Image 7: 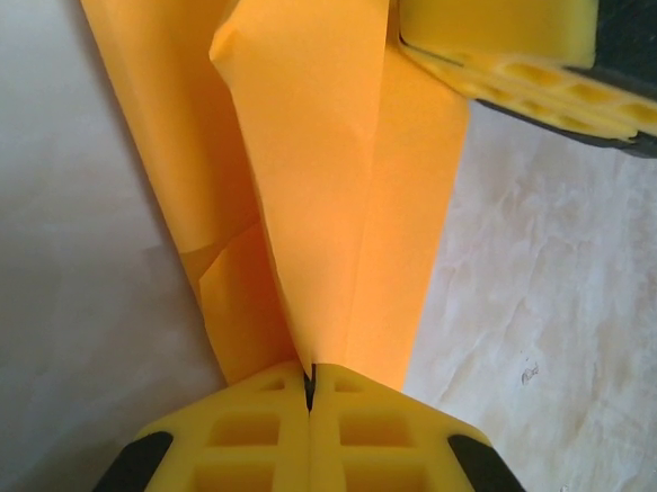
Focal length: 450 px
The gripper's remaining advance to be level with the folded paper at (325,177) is one centimetre.
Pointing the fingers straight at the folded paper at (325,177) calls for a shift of zero centimetres right and four centimetres up.
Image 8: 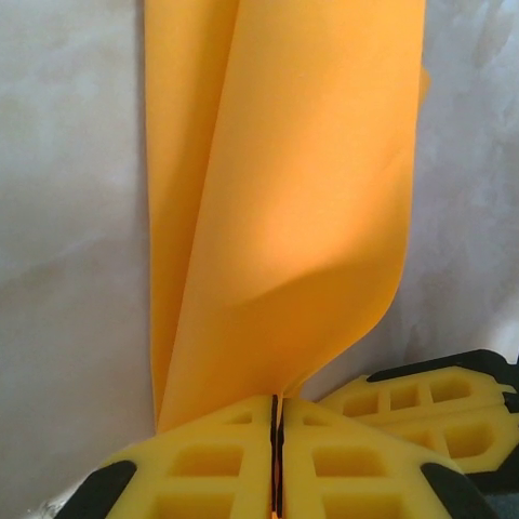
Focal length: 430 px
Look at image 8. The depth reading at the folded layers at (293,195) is eight centimetres.
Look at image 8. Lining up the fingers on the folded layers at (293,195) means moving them zero centimetres right and five centimetres up.
